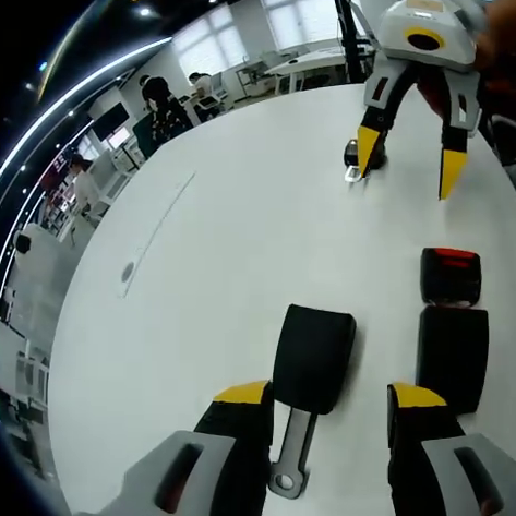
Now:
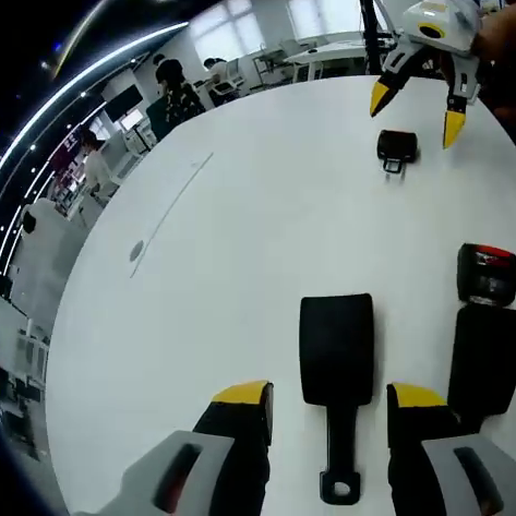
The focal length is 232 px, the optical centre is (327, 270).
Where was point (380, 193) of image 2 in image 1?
[350, 204]
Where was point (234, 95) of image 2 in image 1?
[218, 109]
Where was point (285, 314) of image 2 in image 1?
[261, 324]
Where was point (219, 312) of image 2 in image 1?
[204, 324]
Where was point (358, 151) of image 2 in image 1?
[332, 162]
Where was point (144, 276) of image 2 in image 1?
[136, 293]
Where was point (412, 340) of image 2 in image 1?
[378, 343]
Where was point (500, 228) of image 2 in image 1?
[469, 228]
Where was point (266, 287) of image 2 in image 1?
[244, 299]
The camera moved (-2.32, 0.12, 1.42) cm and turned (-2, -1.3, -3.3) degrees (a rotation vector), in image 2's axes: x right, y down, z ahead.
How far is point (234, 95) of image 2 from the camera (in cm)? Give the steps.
In image 1: (218, 109)
Lens distortion: too large to triangulate
Depth ≈ 280.7 cm
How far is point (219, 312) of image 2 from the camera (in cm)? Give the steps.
In image 1: (204, 324)
Lens distortion: too large to triangulate
Depth ≈ 20.9 cm
